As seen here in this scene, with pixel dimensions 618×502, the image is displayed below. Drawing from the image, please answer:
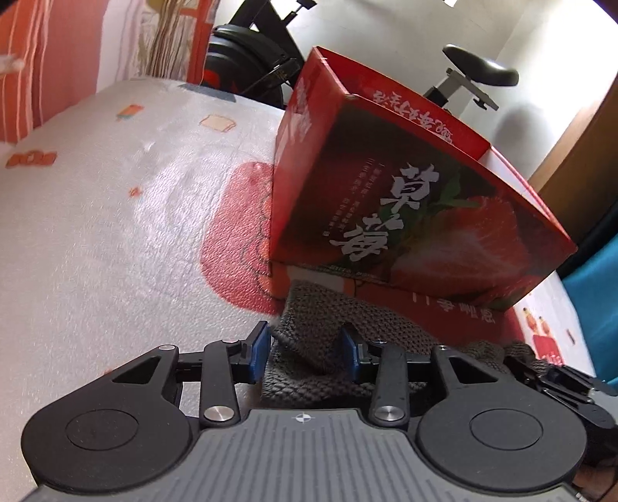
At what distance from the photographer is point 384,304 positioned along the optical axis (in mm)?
224

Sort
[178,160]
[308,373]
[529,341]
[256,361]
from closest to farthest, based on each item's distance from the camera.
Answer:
[256,361] < [308,373] < [178,160] < [529,341]

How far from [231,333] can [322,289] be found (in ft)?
0.19

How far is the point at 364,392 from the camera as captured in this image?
0.13m

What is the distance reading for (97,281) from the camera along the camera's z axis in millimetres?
141

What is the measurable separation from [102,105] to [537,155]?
921 mm

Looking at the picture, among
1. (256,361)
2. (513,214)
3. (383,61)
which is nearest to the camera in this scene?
(256,361)

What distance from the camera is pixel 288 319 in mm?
143

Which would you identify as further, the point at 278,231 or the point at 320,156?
the point at 278,231

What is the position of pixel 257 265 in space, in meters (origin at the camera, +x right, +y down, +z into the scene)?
(-0.033, 0.004, 0.201)

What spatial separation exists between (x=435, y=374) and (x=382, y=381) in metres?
0.02

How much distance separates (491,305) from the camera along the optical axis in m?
0.27

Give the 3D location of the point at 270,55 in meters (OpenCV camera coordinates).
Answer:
(-0.091, -0.551, 0.631)

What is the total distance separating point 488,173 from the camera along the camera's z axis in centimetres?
14.9

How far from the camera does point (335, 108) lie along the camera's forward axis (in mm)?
130

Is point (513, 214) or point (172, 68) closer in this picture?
point (513, 214)

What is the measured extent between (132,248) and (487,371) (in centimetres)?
19.9

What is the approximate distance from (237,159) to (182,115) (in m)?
0.11

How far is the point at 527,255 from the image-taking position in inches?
8.18

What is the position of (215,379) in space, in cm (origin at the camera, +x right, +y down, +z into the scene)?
(-2.5, 3.3, 7.2)

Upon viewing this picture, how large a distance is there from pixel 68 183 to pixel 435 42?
1.15 metres

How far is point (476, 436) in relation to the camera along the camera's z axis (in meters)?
0.04

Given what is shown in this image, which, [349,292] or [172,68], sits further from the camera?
[172,68]
